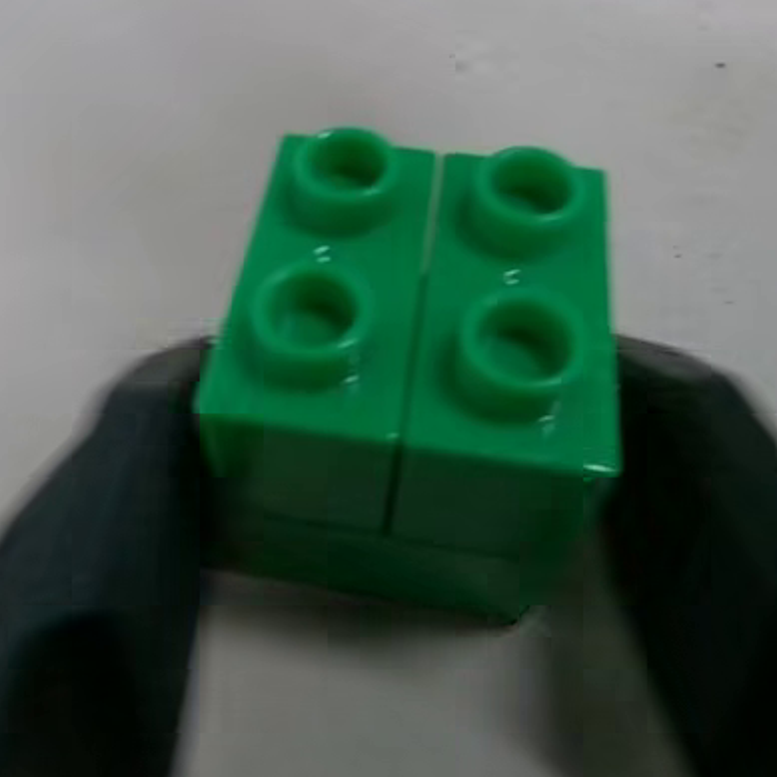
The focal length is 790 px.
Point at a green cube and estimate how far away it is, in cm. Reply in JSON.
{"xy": [302, 392], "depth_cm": 7.0}
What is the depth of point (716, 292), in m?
0.108
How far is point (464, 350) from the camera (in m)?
0.068
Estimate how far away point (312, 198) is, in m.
0.078
